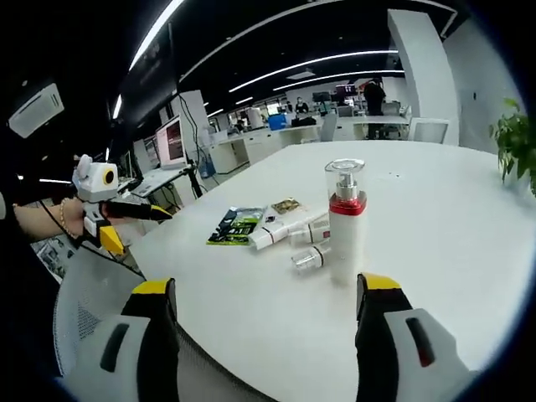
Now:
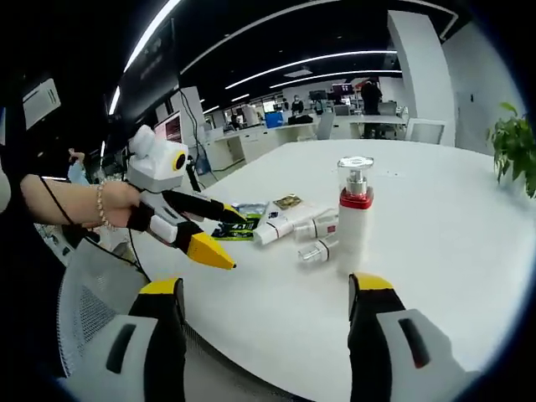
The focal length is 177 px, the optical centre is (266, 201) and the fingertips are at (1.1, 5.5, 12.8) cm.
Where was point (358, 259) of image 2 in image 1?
[352, 265]
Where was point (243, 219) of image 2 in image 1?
[240, 224]
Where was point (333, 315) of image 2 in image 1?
[328, 321]
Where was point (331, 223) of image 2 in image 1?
[326, 228]
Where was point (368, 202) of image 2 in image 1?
[359, 207]
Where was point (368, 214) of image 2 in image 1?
[360, 220]
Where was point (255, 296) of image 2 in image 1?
[249, 302]
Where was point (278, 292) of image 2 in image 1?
[270, 299]
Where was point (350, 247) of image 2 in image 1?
[342, 254]
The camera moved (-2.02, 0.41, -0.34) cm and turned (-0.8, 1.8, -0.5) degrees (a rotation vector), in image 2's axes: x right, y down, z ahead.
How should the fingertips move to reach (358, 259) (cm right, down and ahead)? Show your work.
In image 1: (352, 265)
Lens distortion: too large to triangulate
Depth by eye ≈ 20.5 cm
Right of the camera ≈ 12.4 cm
Down from the camera ≈ 7.7 cm
Offset = (right, down, depth) - fingertips = (12.4, 7.7, 20.5) - (1.1, 5.5, 12.8) = (11.3, 2.2, 7.7) cm
Is that point where the fingertips would close? no
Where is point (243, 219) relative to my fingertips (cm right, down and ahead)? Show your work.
In image 1: (240, 224)
Lens distortion: small
Without the rotation = (240, 224) rotated by (0.8, -1.8, 0.5) degrees = (234, 221)
Disparity in x = 234 - 243 = -9 px, too small to triangulate
Depth by eye ≈ 29.1 cm
Right of the camera = (x - centre x) · depth / focal length = (243 - 266) · 29.1 / 177 = -3.8 cm
Down from the camera = (y - centre y) · depth / focal length = (219 - 201) · 29.1 / 177 = 3.0 cm
Offset = (right, down, depth) - fingertips = (-3.8, 3.0, 29.1) - (1.1, 5.5, 12.8) = (-4.9, -2.5, 16.3) cm
Is that point where the fingertips would close? no
